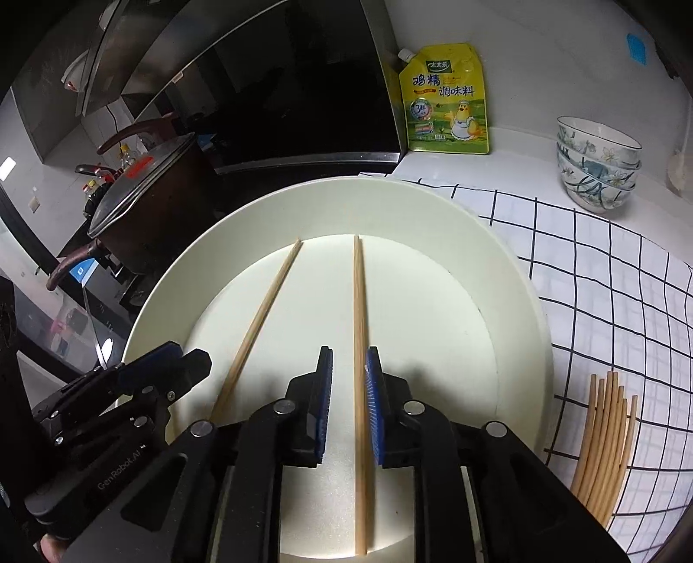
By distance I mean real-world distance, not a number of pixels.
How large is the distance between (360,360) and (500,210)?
0.211 meters

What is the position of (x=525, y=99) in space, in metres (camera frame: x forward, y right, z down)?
(0.236, 0.252, -0.279)

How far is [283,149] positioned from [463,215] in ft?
1.410

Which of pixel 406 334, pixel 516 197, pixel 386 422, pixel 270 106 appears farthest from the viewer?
pixel 270 106

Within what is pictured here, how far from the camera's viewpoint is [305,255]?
24.6 centimetres

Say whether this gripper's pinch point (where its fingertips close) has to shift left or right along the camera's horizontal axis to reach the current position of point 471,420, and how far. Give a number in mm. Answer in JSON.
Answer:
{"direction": "right", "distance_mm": 71}

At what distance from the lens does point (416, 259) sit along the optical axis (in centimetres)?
20.8

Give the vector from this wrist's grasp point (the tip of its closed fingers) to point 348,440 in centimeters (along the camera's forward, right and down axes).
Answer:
(1.5, -0.1, 5.1)

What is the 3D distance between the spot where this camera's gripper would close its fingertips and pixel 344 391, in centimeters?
4.3

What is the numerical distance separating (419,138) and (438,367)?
1.156 feet

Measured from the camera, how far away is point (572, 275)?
0.180 metres

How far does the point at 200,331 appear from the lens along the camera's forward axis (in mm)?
229

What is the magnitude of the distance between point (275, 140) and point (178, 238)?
0.989ft

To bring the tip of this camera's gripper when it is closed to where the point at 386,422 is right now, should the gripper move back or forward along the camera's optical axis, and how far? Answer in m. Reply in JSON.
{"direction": "back", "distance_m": 0.054}

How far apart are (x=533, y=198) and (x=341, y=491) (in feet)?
1.039

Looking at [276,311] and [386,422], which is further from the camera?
[276,311]

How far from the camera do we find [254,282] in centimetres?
24.5

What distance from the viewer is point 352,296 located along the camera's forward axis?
20.4 centimetres

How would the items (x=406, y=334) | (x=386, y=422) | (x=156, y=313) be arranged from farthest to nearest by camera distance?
(x=156, y=313) > (x=406, y=334) > (x=386, y=422)

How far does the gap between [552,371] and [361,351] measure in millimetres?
118

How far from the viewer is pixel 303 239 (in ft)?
0.838

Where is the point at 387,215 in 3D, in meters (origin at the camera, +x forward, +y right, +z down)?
(0.207, 0.032, -0.065)

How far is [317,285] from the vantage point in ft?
0.726

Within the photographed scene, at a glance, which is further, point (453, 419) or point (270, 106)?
point (270, 106)

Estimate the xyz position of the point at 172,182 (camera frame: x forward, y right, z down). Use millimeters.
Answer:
(220, -188, -120)

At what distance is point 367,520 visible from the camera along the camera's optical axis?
0.358 feet
